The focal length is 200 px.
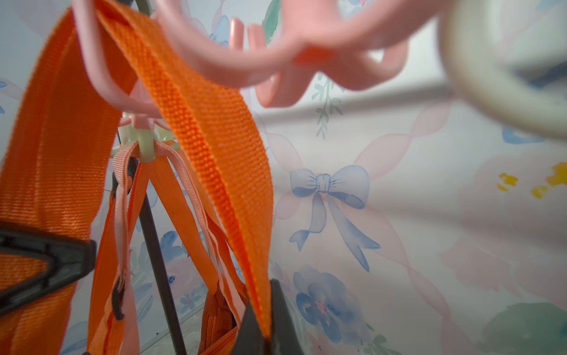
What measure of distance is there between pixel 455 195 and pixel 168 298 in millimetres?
401

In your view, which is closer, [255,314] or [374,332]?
[255,314]

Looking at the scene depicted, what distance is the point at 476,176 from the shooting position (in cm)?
20.2

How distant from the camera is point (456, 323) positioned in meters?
0.236

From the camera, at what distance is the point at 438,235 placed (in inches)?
9.17

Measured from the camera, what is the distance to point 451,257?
228 millimetres

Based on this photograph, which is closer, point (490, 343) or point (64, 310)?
point (64, 310)

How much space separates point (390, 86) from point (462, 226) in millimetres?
168

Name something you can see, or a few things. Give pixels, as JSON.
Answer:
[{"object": "pink hook", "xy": [101, 83]}, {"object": "webbing", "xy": [215, 138]}]

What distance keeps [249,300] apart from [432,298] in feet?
0.973

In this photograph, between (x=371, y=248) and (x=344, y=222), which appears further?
(x=344, y=222)

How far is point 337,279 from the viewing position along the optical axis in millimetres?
345

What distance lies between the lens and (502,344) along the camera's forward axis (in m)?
0.211

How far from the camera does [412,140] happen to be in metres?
0.235

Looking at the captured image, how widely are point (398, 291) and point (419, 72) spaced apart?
0.866 ft

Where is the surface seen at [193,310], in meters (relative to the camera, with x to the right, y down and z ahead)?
(-0.240, 0.382, 0.615)

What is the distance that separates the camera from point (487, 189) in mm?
198

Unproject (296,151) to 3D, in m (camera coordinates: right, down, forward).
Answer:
(0.046, -0.044, 0.357)
